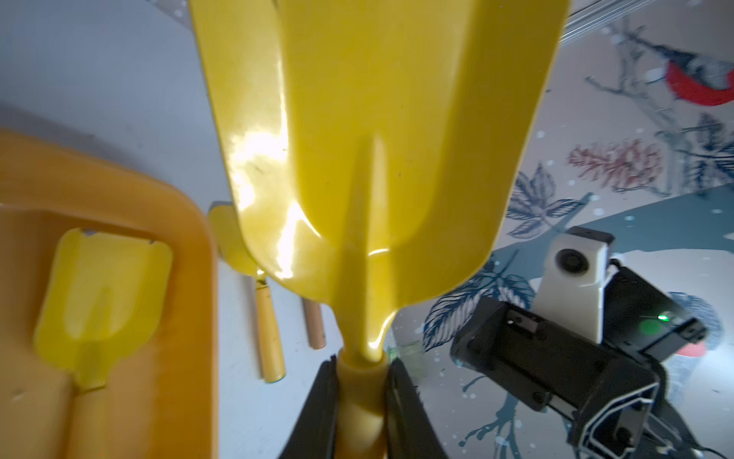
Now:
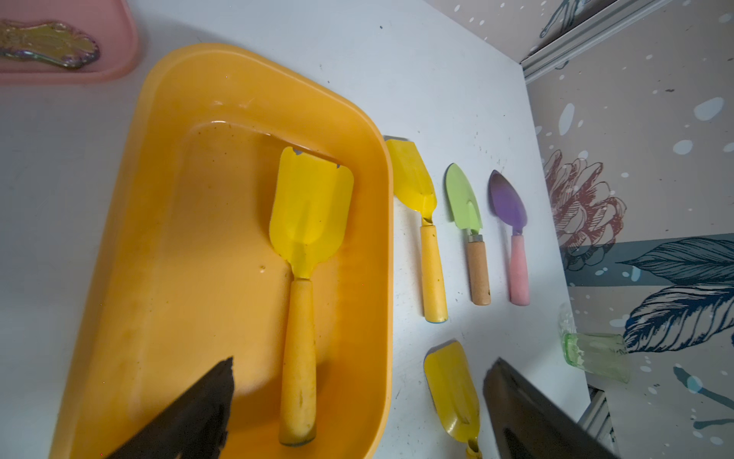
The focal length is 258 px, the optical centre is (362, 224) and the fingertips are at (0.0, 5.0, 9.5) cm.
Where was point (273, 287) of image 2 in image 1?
[42, 413]
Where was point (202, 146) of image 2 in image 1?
out of view
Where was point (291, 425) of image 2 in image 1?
out of view
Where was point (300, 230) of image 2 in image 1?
[91, 326]
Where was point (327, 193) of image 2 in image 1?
[136, 274]
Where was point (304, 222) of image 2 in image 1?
[99, 313]
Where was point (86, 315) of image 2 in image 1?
out of view
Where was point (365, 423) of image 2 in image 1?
out of view
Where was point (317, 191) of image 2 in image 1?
[121, 274]
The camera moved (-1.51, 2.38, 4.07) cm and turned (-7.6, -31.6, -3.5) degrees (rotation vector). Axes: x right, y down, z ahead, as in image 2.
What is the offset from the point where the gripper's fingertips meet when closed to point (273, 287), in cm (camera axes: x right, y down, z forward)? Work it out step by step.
Same point in image 1: (42, 413)
Lens distortion: small, but non-square pixels can throw off triangulation
Estimated depth ≈ 20.7 cm
Right of the camera ≈ -7.2 cm
Down from the camera ≈ 4.8 cm
From the fingertips = (right, down, depth) − fingertips = (-7.2, 4.8, 20.7) − (0.0, 5.0, 9.5) = (-7.2, -0.2, 11.2) cm
Would the fingertips close on that exact spot? no
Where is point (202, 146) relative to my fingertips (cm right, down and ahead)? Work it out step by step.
Same point in image 1: out of view, so can't triangulate
Estimated depth ≈ 19.1 cm
Right of the camera ≈ -11.9 cm
Down from the camera ≈ -5.4 cm
From the fingertips = (right, down, depth) − fingertips = (-11.9, -5.4, 19.1) − (0.0, 5.0, 9.5) = (-11.9, -10.4, 9.6) cm
Would the fingertips close on that exact spot? no
